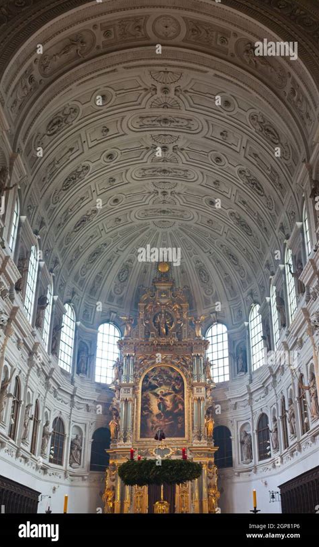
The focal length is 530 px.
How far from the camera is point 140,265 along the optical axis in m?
35.9

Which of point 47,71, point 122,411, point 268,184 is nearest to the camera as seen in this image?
point 47,71

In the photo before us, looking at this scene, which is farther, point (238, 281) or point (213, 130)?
point (238, 281)

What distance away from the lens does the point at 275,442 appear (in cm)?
2575

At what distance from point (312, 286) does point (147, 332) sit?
15.3 m

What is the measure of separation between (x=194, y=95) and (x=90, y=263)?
13.3m

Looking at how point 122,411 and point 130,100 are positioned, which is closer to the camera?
point 130,100

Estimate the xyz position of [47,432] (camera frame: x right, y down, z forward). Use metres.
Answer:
(-5.54, 7.87, 26.07)

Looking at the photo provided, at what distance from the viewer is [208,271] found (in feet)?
115

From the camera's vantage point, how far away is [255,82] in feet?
71.2

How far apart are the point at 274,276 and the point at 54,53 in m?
14.9

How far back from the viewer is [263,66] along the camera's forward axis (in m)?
21.1

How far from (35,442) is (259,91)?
18598mm

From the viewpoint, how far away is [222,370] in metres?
33.4

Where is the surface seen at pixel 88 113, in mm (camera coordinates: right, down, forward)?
(-3259, -7340, 24112)

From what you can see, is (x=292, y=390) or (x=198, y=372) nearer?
(x=292, y=390)

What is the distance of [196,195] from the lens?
1212 inches

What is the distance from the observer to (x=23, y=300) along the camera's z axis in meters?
22.5

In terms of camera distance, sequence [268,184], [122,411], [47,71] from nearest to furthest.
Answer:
[47,71]
[268,184]
[122,411]

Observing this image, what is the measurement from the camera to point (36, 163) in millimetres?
23265

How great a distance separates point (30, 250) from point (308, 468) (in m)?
14.8

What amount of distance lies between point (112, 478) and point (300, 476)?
11.4 m

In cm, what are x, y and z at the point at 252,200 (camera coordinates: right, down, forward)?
(486, -378, 2735)
